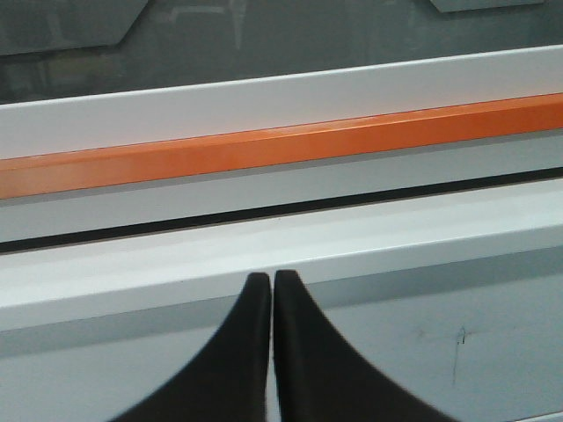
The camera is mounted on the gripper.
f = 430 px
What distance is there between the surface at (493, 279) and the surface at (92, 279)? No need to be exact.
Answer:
The vector from the surface at (493, 279) to the surface at (92, 279) has a length of 30 centimeters.
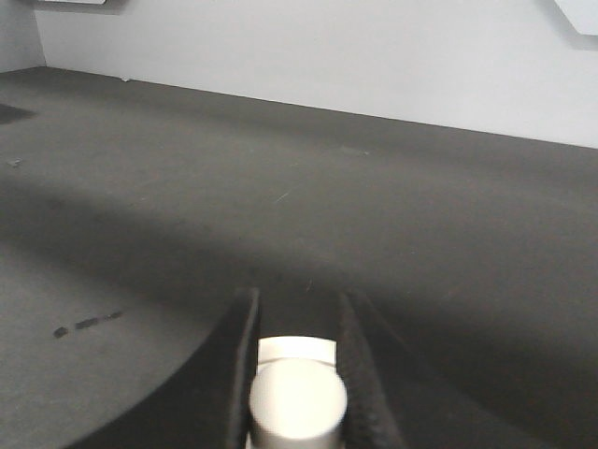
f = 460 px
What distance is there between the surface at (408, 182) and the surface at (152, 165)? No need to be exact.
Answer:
The vector from the surface at (408, 182) to the surface at (152, 165) has a length of 27 centimeters.
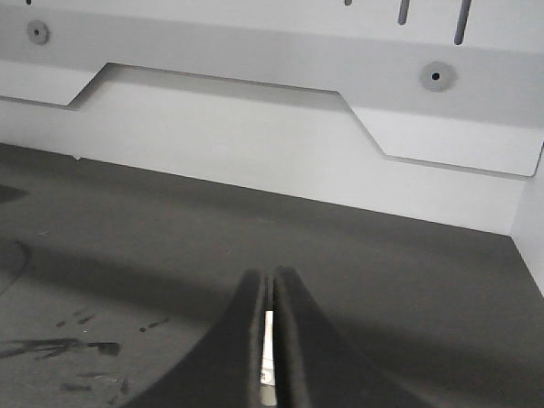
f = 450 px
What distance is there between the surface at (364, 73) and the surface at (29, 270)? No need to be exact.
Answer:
The vector from the surface at (364, 73) to the surface at (29, 270) has a length of 64 centimeters.
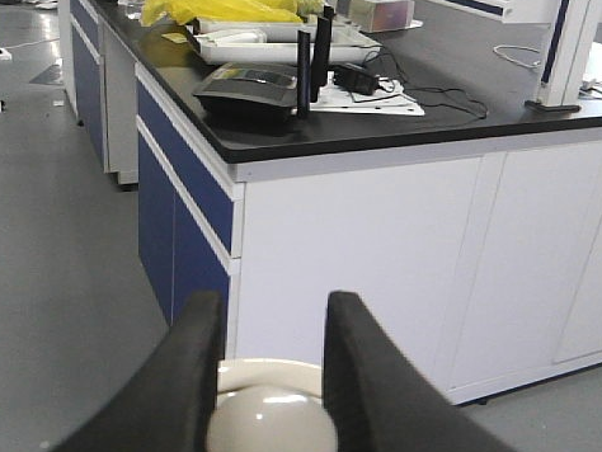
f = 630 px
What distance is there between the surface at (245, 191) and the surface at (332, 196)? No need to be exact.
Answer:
The vector from the surface at (245, 191) to the surface at (332, 196) has a length of 16 centimeters.
